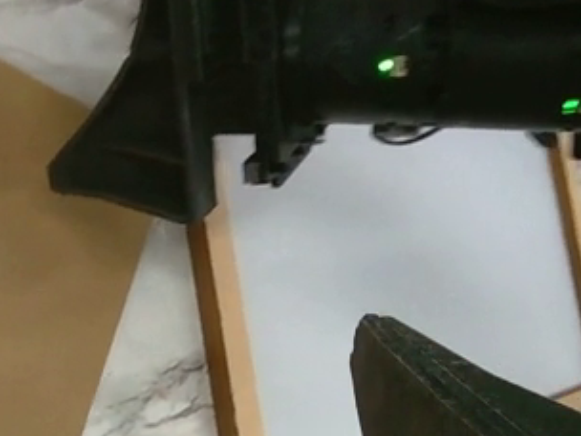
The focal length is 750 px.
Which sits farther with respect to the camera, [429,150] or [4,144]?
[429,150]

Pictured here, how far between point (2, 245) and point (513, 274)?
1.217 ft

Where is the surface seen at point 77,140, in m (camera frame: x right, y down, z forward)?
(-0.086, -0.032, 0.296)

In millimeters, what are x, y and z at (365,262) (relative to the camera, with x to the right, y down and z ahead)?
(45, 28, 474)

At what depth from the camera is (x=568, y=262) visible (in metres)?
0.604

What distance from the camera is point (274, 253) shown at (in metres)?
0.430

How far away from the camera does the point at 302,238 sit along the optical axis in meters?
0.445

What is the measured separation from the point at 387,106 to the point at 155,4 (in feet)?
0.291

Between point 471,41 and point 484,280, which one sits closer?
point 471,41

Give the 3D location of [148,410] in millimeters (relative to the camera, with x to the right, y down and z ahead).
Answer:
(-71, 96, 366)

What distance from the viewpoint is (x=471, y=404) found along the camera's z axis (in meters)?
0.100

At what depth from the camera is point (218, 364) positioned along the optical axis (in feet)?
1.263

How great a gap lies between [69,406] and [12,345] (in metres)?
0.041

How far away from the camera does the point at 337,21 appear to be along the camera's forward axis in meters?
0.268

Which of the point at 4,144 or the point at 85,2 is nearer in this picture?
the point at 4,144

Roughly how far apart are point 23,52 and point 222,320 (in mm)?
166

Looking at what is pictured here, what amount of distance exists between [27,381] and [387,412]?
0.245 metres

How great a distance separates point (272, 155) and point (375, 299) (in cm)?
21.3

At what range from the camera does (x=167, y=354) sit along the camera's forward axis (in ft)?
1.238

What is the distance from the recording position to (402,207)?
1.643ft

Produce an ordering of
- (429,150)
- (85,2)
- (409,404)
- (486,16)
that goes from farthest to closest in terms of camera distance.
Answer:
(429,150) > (85,2) > (486,16) > (409,404)

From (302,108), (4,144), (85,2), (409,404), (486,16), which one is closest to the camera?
(409,404)

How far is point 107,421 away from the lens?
352 millimetres
